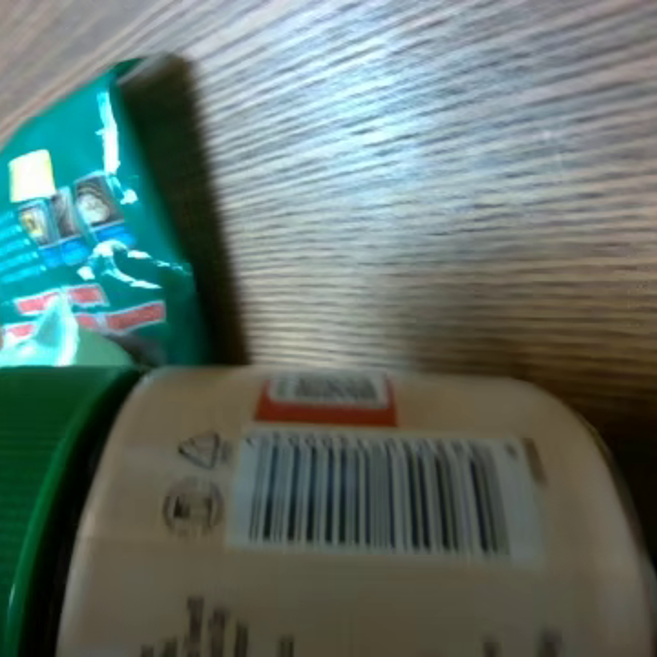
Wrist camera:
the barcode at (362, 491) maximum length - 0.028 m
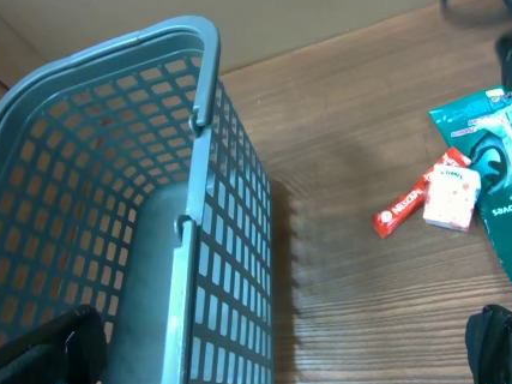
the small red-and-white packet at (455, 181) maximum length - 0.079 m
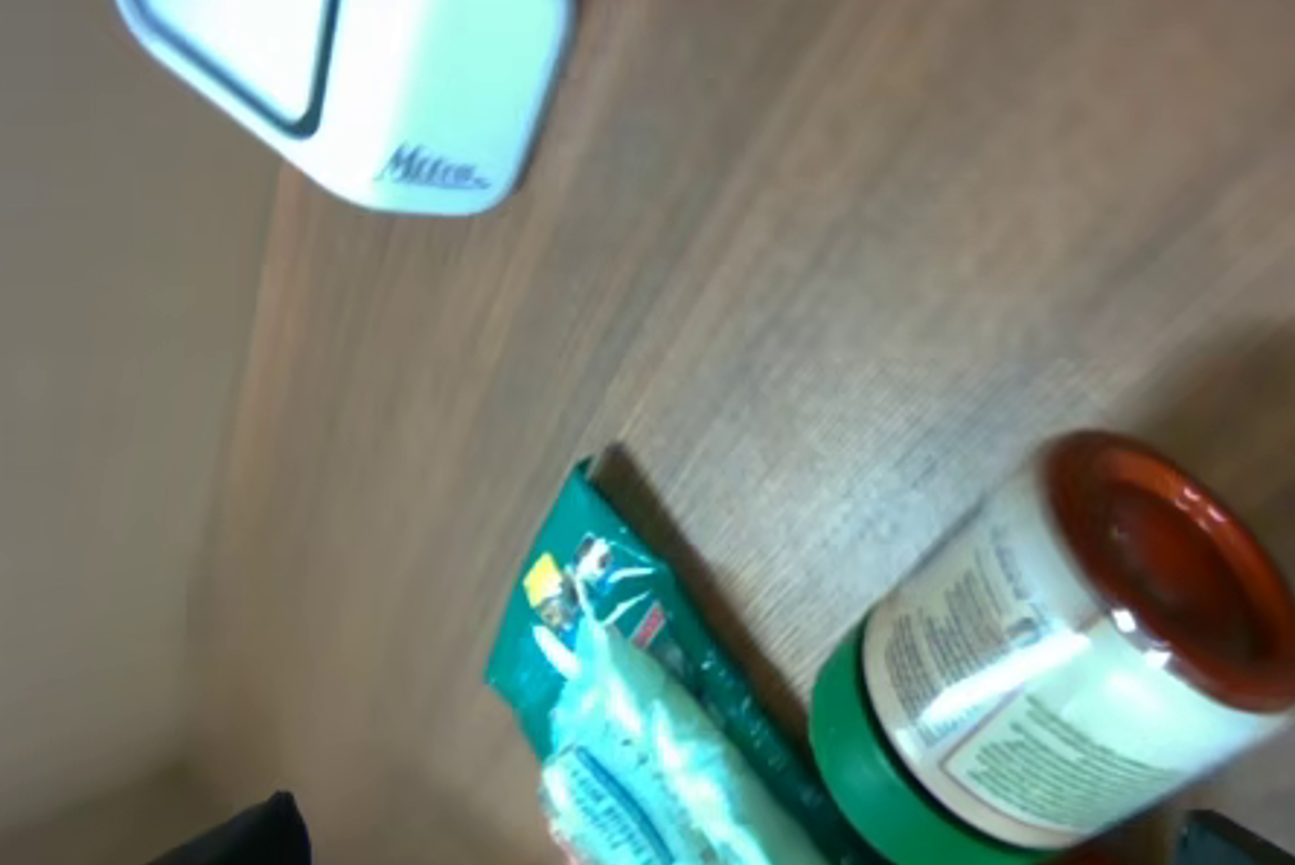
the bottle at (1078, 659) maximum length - 0.098 m
